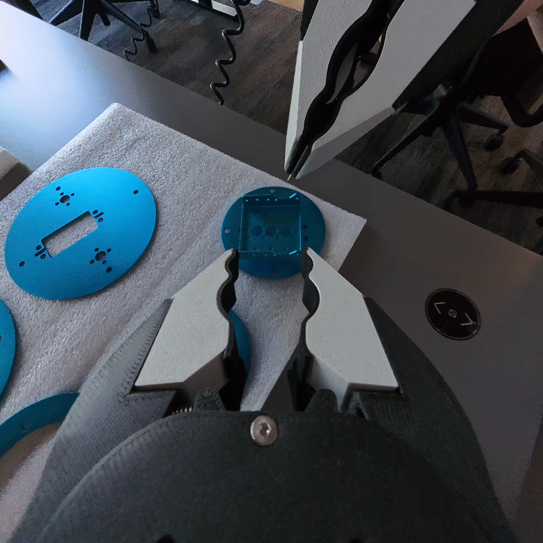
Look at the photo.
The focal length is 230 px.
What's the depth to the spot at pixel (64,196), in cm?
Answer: 19.5
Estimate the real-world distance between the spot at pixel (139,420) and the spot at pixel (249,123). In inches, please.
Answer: 9.7
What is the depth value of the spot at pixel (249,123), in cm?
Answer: 22.3
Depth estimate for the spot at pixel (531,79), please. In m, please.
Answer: 0.682
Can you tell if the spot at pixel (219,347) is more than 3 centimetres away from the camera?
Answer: Yes.
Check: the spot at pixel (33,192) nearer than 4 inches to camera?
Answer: No.
